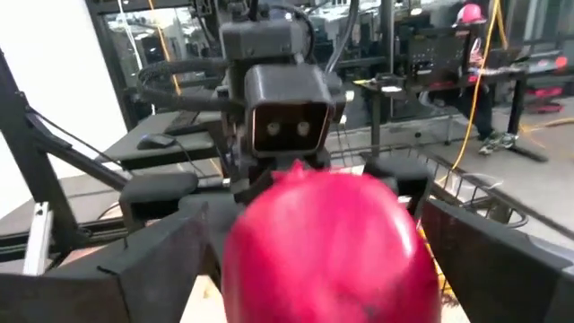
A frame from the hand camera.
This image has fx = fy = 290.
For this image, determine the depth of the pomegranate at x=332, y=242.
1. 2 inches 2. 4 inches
2. 4 inches
